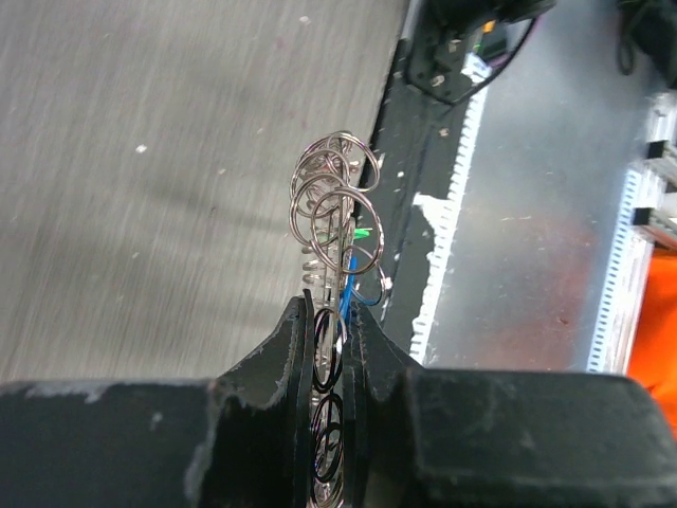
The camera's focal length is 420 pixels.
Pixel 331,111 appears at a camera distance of 39.0 cm.
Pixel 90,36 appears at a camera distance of 29.1 cm.
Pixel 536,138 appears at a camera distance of 53.7 cm.
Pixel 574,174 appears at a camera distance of 58.3 cm.
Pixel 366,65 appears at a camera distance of 40.6 cm.
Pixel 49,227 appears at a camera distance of 28.7 cm.
